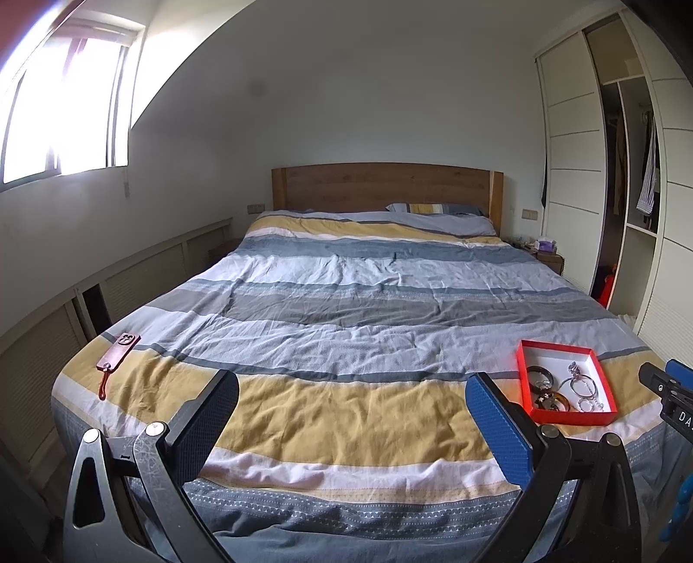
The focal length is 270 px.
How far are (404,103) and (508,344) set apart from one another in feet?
6.598

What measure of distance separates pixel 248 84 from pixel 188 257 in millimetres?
1624

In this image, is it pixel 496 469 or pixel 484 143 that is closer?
pixel 496 469

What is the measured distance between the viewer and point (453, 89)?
1592 mm

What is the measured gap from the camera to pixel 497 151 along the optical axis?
1.737 m

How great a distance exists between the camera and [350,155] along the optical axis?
191.1 cm

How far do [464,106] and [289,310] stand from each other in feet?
6.978

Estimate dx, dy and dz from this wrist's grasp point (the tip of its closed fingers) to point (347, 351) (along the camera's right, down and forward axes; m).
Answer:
(-0.010, 0.085, 0.424)

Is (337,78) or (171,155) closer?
(171,155)

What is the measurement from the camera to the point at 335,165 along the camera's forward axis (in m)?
1.904

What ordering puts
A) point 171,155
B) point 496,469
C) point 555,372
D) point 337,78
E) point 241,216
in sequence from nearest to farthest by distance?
point 496,469 < point 555,372 < point 171,155 < point 337,78 < point 241,216

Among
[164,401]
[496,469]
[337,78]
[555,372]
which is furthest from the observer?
[337,78]

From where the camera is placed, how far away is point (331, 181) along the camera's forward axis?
195.4 centimetres

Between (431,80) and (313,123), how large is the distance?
3.469 ft

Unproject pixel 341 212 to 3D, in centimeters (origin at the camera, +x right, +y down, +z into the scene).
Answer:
(-8.2, -64.8, 202.6)

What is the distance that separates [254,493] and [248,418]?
146mm

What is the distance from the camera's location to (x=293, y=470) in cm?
29.7

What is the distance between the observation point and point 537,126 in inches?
61.51

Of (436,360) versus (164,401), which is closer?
(164,401)

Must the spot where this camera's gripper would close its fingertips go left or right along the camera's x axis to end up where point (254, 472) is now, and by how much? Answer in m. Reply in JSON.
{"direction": "left", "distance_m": 0.133}

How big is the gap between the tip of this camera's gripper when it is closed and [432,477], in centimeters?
26.1

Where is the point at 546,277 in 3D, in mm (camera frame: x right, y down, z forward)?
(854, -76, 950)

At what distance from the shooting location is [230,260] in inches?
45.72

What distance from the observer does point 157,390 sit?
1.319ft

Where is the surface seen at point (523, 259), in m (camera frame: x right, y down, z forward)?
(0.902, -0.189, 1.190)

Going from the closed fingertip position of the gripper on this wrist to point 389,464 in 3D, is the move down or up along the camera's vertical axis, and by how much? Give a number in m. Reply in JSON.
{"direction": "down", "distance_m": 0.195}

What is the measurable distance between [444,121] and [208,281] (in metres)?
2.019
